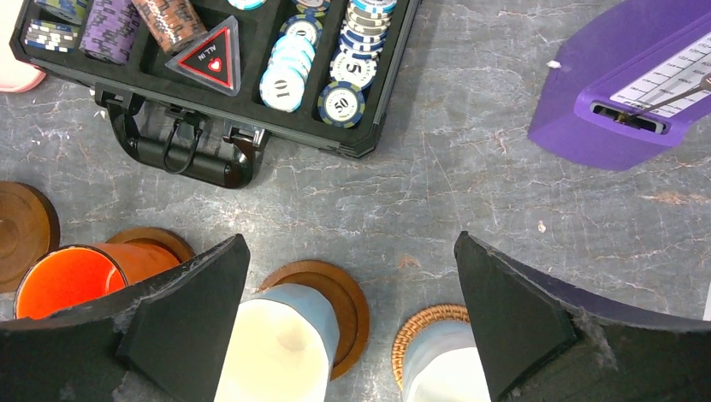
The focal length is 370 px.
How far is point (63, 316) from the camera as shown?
7.1cm

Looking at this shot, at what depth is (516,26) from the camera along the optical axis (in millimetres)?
345

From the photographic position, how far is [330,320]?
0.272 metres

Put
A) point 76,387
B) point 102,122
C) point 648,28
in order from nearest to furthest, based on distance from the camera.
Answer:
1. point 76,387
2. point 648,28
3. point 102,122

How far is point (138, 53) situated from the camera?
0.313 metres

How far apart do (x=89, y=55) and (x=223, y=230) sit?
0.190 meters

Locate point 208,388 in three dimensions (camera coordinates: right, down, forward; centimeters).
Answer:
(-4.4, 5.6, 11.0)

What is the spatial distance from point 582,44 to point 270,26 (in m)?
0.256

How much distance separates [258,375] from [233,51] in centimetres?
25.1

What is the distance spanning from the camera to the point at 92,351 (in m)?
0.061

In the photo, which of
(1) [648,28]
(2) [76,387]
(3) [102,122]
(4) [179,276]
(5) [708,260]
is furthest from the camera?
(3) [102,122]

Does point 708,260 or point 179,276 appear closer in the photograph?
point 179,276

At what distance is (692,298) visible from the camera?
319 mm

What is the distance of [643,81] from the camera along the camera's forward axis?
0.777 ft

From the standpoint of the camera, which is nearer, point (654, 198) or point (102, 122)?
point (654, 198)

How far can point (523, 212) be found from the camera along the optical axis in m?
0.333

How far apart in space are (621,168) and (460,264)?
0.872 ft

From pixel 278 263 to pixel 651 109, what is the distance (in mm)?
311

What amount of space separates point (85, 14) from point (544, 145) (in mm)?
416

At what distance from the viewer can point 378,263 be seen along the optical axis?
1.110 feet

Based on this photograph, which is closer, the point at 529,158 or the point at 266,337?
the point at 266,337

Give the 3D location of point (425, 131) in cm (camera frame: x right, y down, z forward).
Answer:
(6.5, -6.5, 34.4)

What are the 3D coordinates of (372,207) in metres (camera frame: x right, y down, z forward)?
(0.016, 0.006, 0.342)
